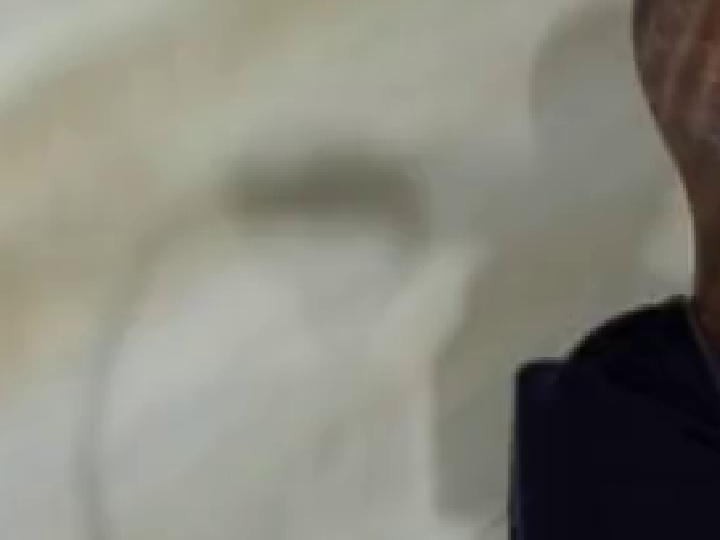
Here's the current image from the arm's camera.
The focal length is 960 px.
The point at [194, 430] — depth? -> Its depth is about 14.8 in.
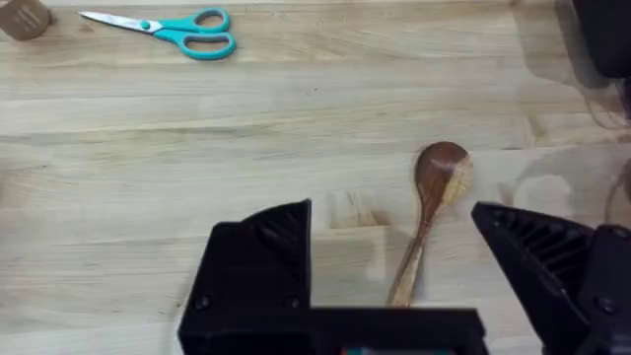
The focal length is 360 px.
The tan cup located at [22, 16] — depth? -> Its depth is about 17.2 in.
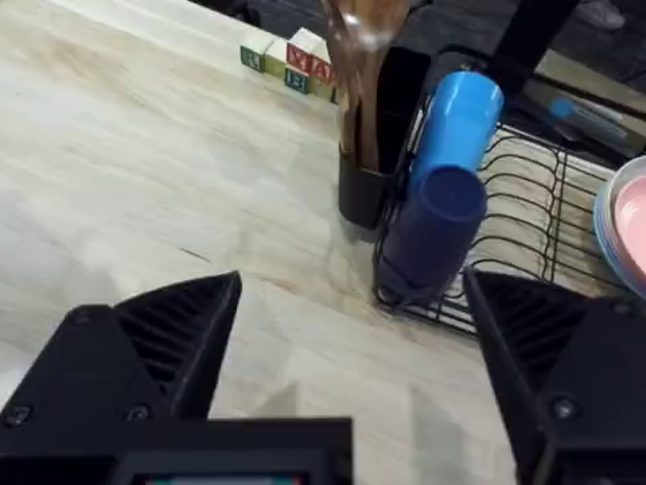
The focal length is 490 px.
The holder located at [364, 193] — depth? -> Its depth is about 16.9 in.
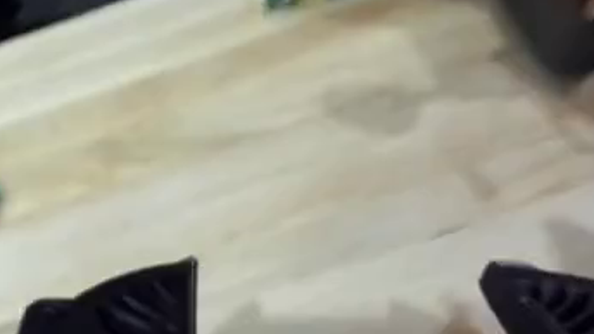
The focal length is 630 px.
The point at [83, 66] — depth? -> Its depth is about 22.9 in.
